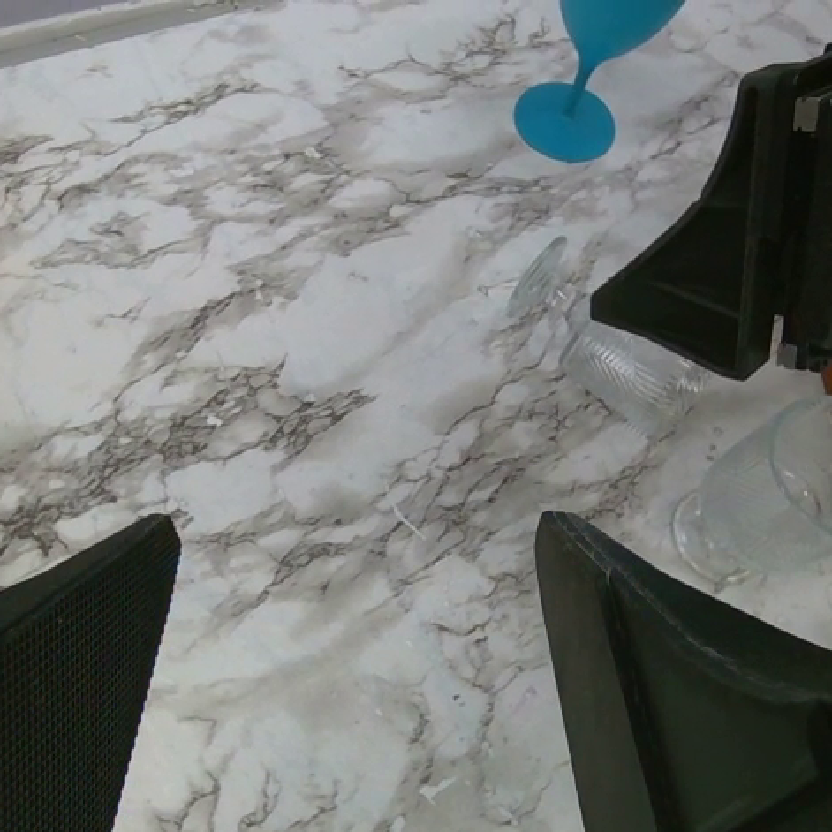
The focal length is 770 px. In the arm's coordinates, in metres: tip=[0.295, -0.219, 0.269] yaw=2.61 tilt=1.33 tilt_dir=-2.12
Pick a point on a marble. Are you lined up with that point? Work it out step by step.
Marble: at (242, 363)
Spot straight below the gripper: (321, 698)
Offset right in the picture ≈ -0.052 m
Offset up in the picture ≈ 0.184 m
Picture right, in the arm's axes = (cos(yaw), sin(yaw)) = (cos(2.61), sin(2.61)) = (-0.862, 0.507)
Picture up, in the arm's axes = (-sin(yaw), cos(yaw)) = (-0.507, -0.862)
Move = offset right × picture right + offset up × picture up = -0.052 × (-0.862, 0.507) + 0.184 × (-0.507, -0.862) = (-0.048, -0.185) m
Target = tip + move = (0.295, -0.219) + (-0.048, -0.185) = (0.247, -0.404) m
Distance to move = √((-0.048)² + (-0.185)²) = 0.191 m
Lined up (within 0.02 m)? 0.191 ≥ 0.02, so no
